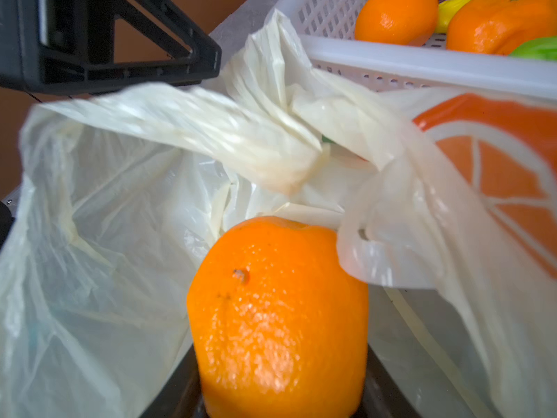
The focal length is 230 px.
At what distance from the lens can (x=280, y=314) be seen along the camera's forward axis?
62 millimetres

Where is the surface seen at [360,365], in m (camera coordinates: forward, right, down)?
(0.062, 0.022, 0.038)

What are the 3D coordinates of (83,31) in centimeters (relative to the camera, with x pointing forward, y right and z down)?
(9.5, -8.0, -6.8)

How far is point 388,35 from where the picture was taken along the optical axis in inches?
8.28

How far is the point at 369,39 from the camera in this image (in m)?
0.219

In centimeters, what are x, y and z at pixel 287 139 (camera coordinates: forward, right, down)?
(8.1, 0.3, -2.3)

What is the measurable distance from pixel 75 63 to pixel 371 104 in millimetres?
117

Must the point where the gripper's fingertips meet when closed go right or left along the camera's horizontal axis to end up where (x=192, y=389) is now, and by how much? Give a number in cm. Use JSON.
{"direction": "left", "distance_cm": 2.1}

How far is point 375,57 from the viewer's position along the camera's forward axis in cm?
12.6

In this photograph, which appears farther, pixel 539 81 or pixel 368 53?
pixel 368 53

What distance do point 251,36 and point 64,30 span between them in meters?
0.080

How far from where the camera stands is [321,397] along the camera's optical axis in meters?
0.058

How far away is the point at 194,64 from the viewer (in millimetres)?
101

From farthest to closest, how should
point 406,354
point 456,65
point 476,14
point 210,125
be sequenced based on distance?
point 476,14
point 406,354
point 456,65
point 210,125

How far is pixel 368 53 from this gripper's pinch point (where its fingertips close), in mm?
143

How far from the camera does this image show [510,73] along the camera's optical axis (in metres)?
0.096

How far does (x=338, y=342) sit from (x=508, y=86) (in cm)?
11.8

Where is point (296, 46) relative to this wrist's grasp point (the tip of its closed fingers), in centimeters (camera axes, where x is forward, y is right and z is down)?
(2.0, 0.9, -12.5)

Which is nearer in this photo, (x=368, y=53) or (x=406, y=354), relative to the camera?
(x=368, y=53)

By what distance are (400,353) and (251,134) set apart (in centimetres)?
16.0

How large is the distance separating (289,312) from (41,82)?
0.120m

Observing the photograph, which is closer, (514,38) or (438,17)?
(514,38)

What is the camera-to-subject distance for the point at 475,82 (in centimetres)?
10.1

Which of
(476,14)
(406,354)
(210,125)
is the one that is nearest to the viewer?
(210,125)

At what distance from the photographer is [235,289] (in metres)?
0.065

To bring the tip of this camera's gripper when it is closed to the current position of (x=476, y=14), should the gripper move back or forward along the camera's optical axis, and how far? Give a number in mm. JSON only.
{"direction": "forward", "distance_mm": 85}
